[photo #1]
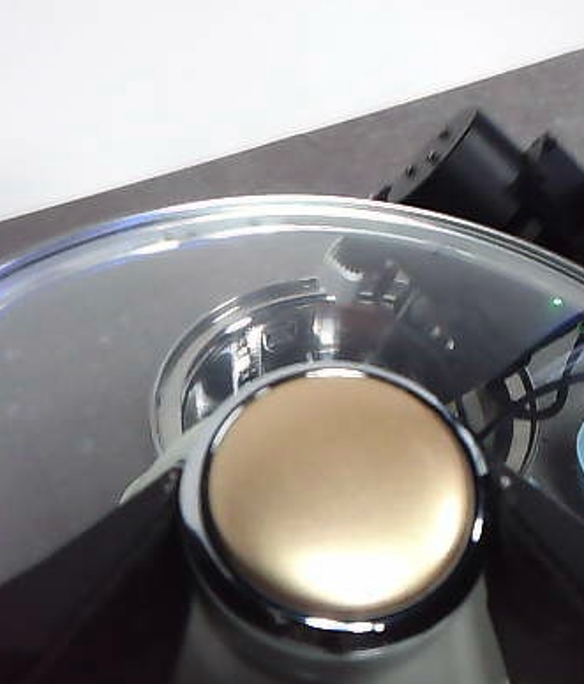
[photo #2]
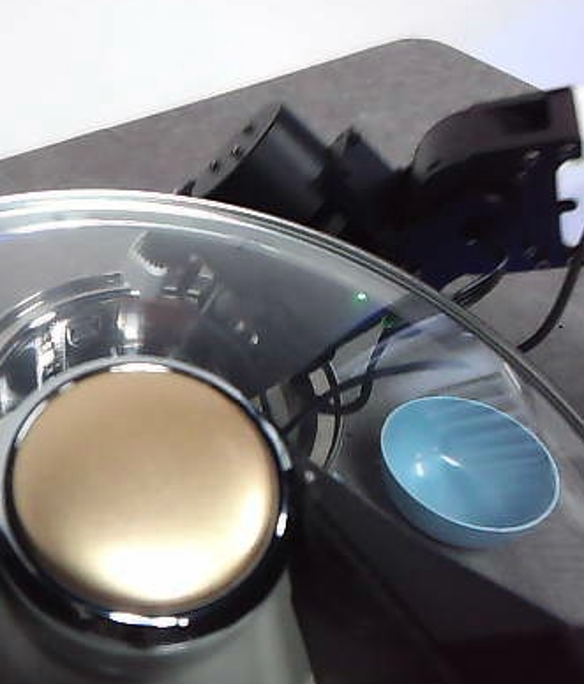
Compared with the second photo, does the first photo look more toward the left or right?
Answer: left
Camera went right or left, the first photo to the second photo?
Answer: right
